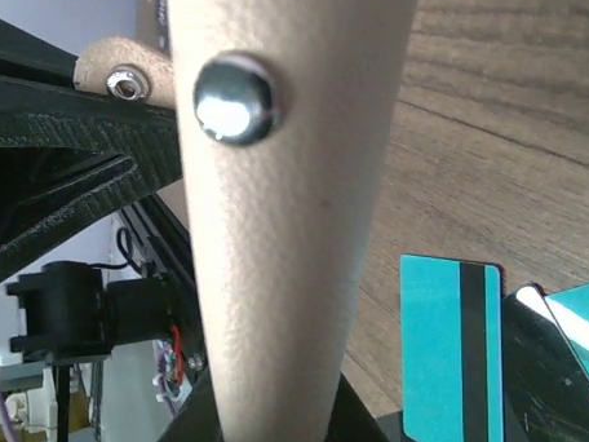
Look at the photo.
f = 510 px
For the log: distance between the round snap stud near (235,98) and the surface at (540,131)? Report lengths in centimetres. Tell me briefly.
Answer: Roughly 17.0cm.
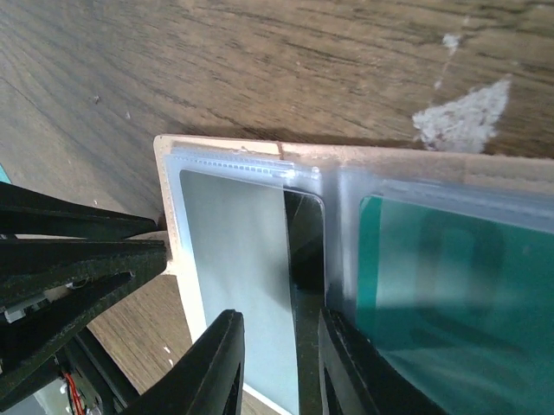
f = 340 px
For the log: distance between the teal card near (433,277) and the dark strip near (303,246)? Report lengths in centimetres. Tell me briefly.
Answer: Roughly 3.4cm.
